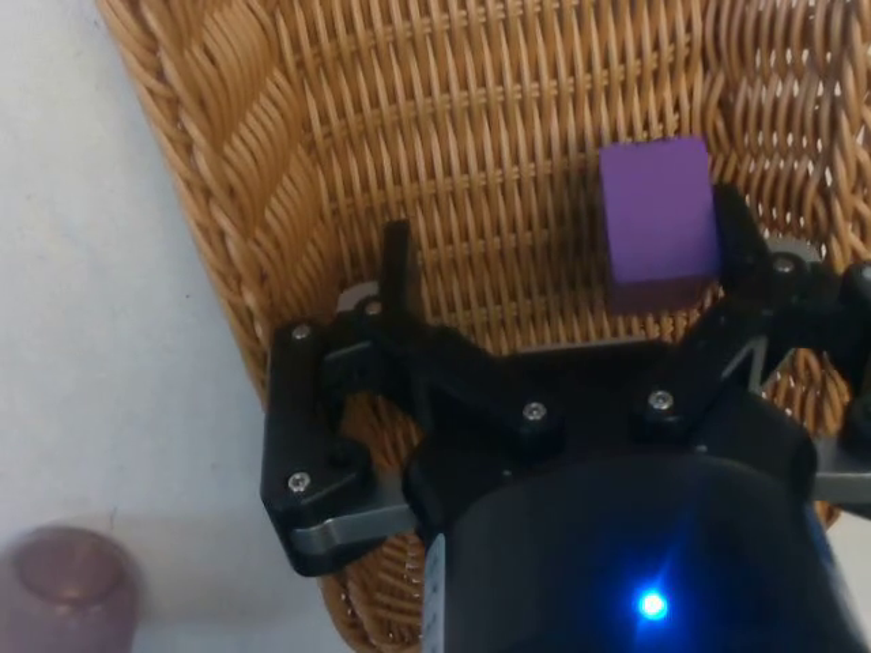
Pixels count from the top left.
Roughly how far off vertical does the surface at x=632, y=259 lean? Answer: 49°
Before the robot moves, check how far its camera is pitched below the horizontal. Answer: 59°
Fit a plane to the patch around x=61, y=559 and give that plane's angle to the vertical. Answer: 6°
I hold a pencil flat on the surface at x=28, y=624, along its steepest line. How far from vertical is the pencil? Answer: 33°
